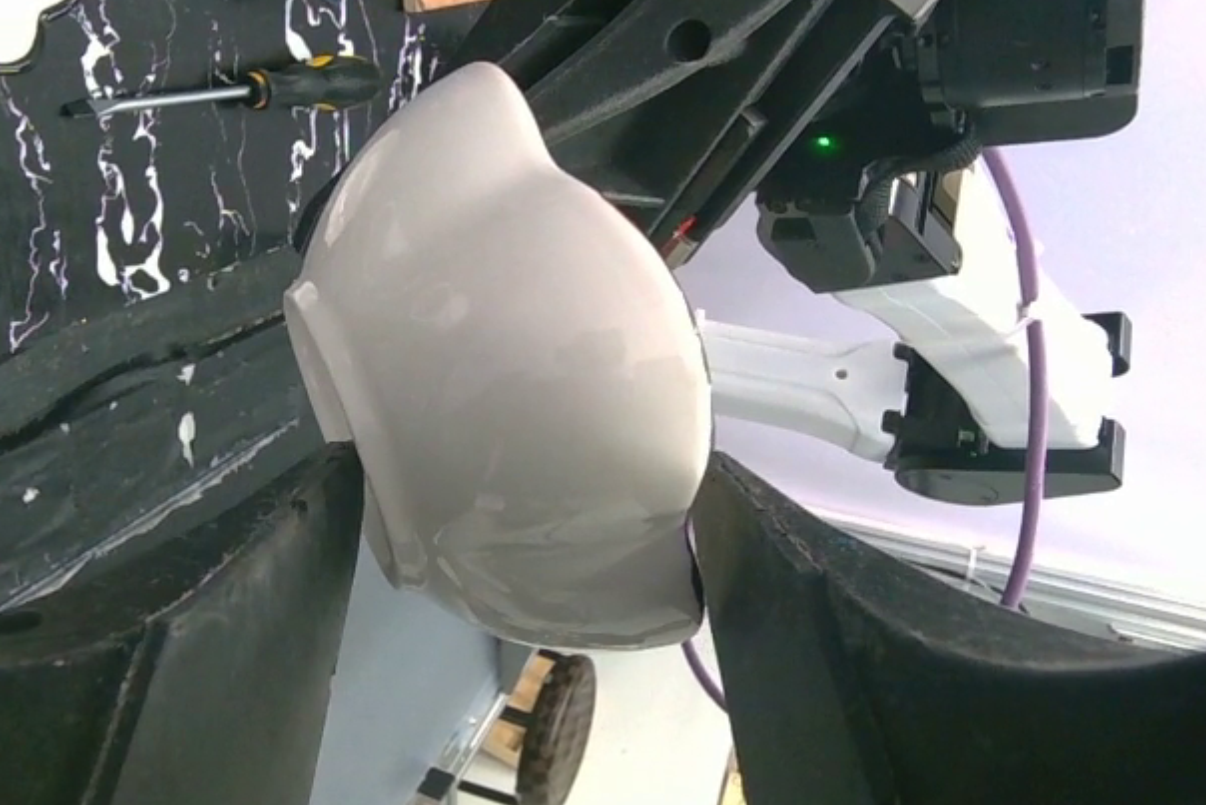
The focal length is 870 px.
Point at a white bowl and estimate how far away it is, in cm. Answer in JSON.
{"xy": [502, 360], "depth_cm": 11.3}
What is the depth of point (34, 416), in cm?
35.3
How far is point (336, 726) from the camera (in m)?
0.64
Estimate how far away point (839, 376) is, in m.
0.51
